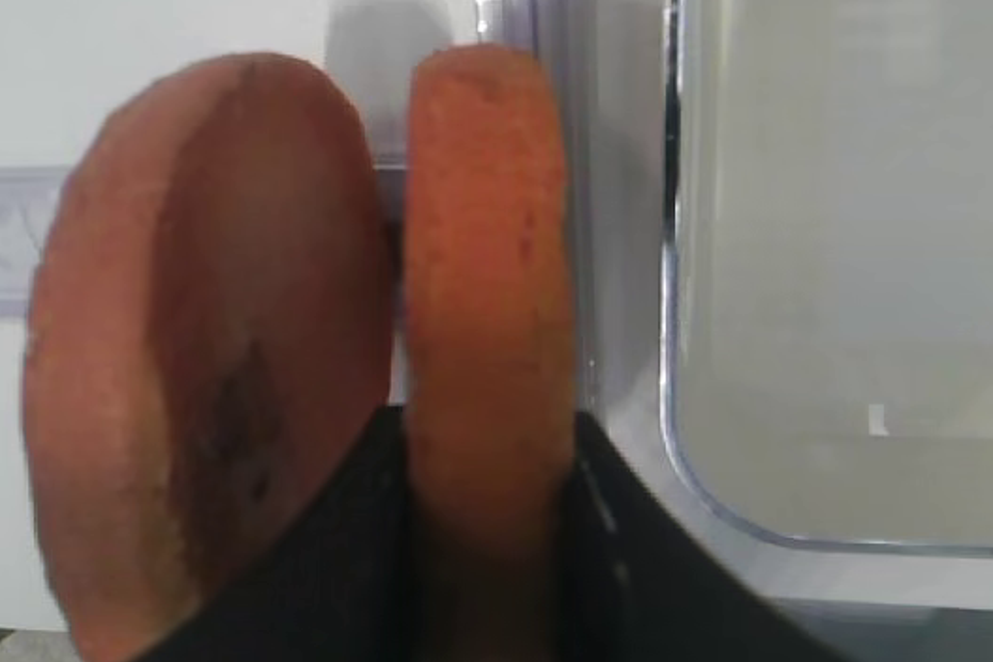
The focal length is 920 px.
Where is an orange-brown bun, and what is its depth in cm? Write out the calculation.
Position in the image: (488, 241)
Opposite edges: (410, 382), (573, 379)
Apparent size = √((573 - 410)² + (382 - 379)²) = 163 px
Actual size ≈ 1.7 cm
Depth = focal length × actual size / apparent size = 920 × 1.7 / 163 = 9.6 cm
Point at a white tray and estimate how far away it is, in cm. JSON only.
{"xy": [854, 164], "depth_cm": 17.4}
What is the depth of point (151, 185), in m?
0.10
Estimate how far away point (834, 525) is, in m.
0.18
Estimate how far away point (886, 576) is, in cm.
20.6
